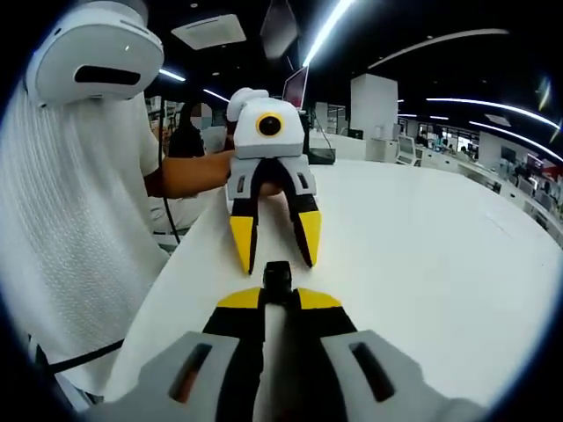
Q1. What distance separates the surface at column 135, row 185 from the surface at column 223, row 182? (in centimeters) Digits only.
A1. 16.4

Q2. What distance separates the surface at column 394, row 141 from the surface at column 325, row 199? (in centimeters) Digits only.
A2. 377.0

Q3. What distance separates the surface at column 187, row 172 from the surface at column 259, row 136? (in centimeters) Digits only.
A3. 20.7

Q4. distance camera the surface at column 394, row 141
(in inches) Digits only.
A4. 119.2

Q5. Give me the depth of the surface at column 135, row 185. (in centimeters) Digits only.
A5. 19.0

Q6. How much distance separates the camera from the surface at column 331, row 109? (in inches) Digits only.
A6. 198.9

